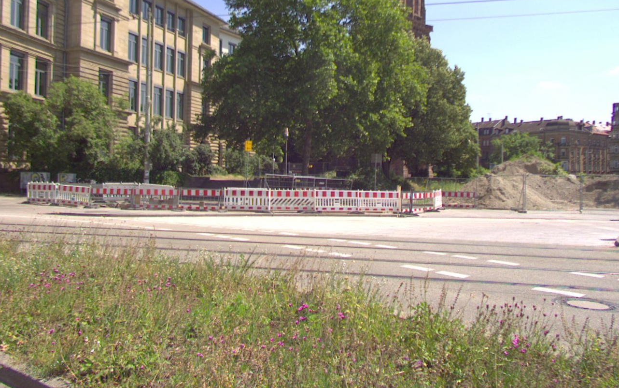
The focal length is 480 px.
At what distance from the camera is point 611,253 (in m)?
10.6

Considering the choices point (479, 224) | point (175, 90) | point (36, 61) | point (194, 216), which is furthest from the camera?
point (175, 90)

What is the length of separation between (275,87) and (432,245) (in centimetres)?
2590

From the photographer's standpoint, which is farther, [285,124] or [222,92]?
[285,124]

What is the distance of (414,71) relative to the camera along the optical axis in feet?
128

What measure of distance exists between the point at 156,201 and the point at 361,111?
54.7 ft

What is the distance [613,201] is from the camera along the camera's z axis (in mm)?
33842

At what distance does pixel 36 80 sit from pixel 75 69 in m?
5.13

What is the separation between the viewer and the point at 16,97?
31.4 metres

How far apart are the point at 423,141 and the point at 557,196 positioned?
41.3ft

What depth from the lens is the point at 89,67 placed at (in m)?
38.4

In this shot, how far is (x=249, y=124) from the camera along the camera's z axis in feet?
116

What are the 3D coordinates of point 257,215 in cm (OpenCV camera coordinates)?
(-238, 91, 2183)

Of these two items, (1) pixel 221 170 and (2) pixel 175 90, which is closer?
(2) pixel 175 90

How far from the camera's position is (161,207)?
25126 mm

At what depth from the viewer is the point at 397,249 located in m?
10.7

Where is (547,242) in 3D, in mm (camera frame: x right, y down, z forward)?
(6019, 1168, 12553)

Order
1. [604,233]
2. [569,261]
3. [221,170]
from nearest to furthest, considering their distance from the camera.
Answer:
[569,261], [604,233], [221,170]

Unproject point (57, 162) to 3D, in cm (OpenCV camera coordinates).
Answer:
(-1696, -202, 3171)

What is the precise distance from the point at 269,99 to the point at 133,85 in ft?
57.3

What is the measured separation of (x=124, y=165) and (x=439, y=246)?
82.5ft

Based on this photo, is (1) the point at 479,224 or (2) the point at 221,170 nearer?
(1) the point at 479,224

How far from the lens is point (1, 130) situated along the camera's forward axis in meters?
32.5
